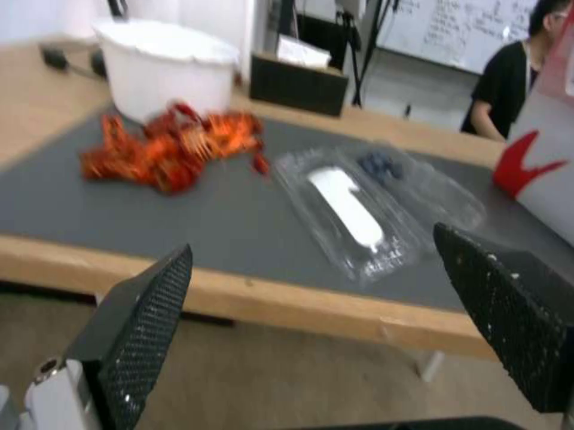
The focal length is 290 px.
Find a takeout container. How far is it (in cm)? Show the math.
Position in the image: (160, 63)
Edges: (106, 70), (234, 70)
Apparent size = 234 - 106 = 128 px
True size ≈ 19.2 cm
Distance = focal length · true size / apparent size = 290 · 19.2 / 128 = 43.5 cm
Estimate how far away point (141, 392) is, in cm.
8.1
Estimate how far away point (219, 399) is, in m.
0.983
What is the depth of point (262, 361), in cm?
111.3
